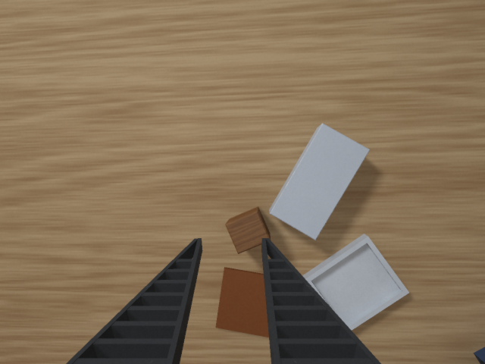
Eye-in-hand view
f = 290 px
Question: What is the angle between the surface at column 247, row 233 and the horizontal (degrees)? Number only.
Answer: 0

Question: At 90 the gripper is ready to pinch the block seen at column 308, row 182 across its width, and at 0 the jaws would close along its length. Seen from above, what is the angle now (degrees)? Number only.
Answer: 60

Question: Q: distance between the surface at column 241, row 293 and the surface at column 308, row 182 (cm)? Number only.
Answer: 15

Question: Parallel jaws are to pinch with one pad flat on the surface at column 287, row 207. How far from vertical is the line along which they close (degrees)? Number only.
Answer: 0

